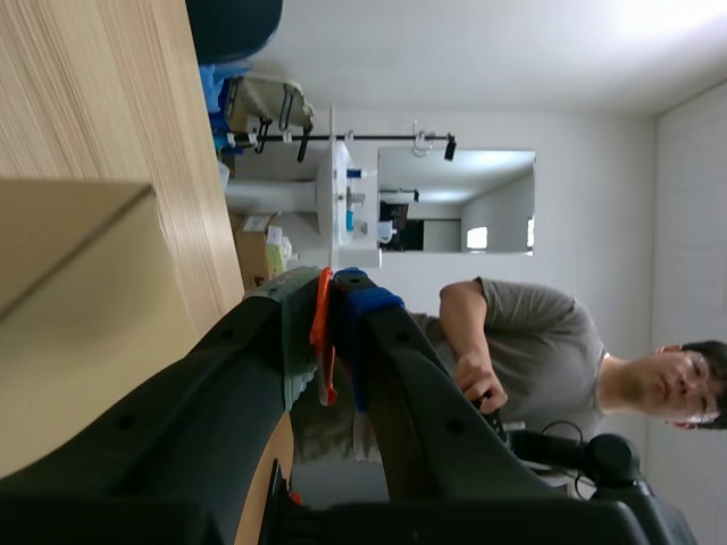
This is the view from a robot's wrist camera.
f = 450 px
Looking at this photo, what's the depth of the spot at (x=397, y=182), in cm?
approximately 265.0 cm
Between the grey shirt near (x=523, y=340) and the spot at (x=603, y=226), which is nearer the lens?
the grey shirt near (x=523, y=340)
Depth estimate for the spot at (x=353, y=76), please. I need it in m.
approximately 2.007 m
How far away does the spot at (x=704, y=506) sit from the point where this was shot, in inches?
approximately 79.2 in
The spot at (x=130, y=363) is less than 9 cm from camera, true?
no
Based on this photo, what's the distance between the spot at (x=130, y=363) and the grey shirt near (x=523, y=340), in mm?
approximately 889 mm
